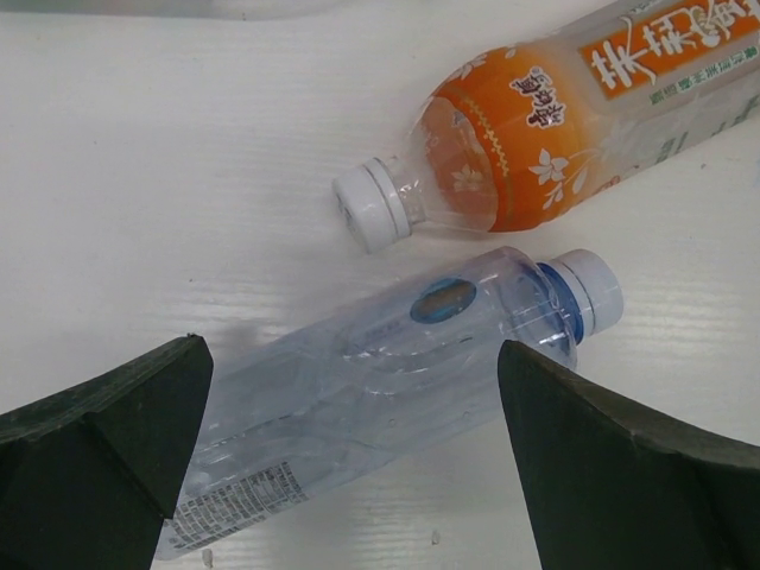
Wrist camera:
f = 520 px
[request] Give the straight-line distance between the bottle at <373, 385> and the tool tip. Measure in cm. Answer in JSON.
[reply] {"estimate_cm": 2.4}
